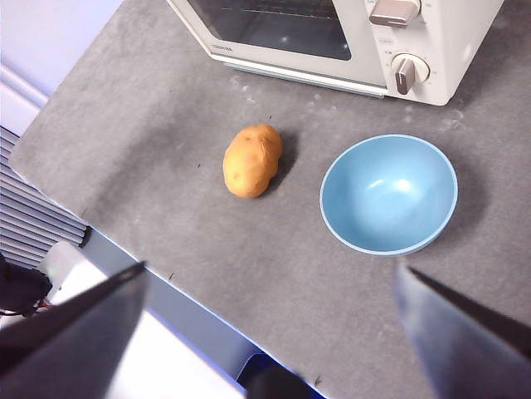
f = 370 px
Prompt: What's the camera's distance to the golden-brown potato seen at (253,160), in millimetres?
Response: approximately 431mm

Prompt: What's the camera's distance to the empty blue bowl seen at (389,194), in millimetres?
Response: approximately 394mm

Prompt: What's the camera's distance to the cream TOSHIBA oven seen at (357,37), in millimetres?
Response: approximately 365mm

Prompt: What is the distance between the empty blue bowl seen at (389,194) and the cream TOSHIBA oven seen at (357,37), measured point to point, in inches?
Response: approximately 6.3in

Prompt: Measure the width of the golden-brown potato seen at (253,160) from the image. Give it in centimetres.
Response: approximately 6.7cm

